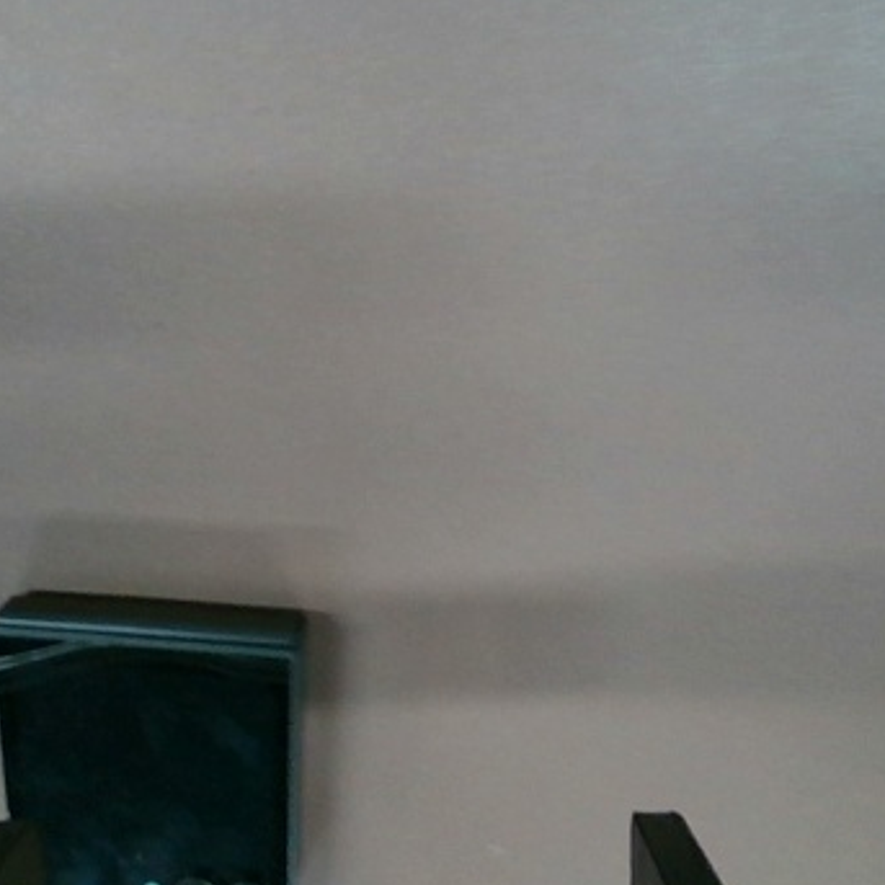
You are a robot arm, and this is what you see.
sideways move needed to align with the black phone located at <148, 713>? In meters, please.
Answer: left 0.046 meters
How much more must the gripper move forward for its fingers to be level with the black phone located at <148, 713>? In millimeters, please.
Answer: 60 millimeters
